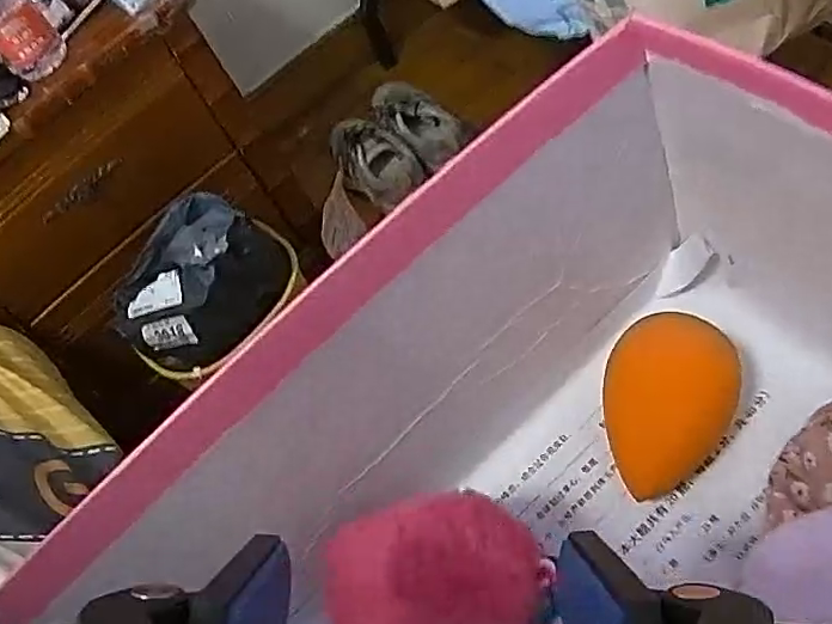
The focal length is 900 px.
Would shifting the fluffy pink ball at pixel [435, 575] a little to the left in the picture bring it closer to the sponge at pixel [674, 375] there? no
If you traced a finger across the picture starting from its right side, would it hit the fluffy pink ball after the sponge? yes
